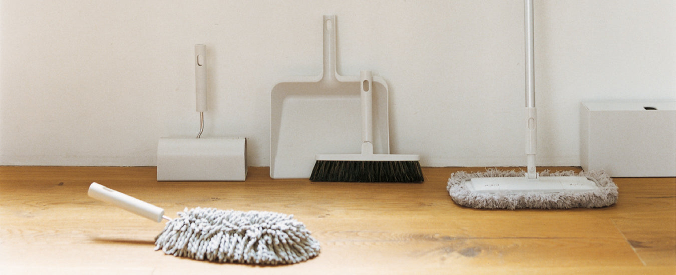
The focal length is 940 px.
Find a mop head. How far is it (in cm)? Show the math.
Location: (533, 197)
Edge pixels: (446, 189), (616, 193)
Apparent size = √((616 - 446)² + (193 - 189)²) = 170 px
Real size ≈ 31.2 cm
Depth = focal length × real size / apparent size = 940 × 31.2 / 170 = 172.5 cm
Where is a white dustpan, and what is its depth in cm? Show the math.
Location: (322, 115)
Edge pixels: (271, 176), (356, 76)
Apparent size = √((356 - 271)² + (176 - 76)²) = 131 px
Real size ≈ 28.5 cm
Depth = focal length × real size / apparent size = 940 × 28.5 / 131 = 204.5 cm
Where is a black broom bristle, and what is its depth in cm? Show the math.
Location: (368, 171)
Edge pixels: (312, 171), (422, 172)
Apparent size = √((422 - 312)² + (172 - 171)²) = 110 px
Real size ≈ 22.6 cm
Depth = focal length × real size / apparent size = 940 × 22.6 / 110 = 193.1 cm
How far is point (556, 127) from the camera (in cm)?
206.4
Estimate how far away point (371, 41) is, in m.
2.04
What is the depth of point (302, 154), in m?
2.03
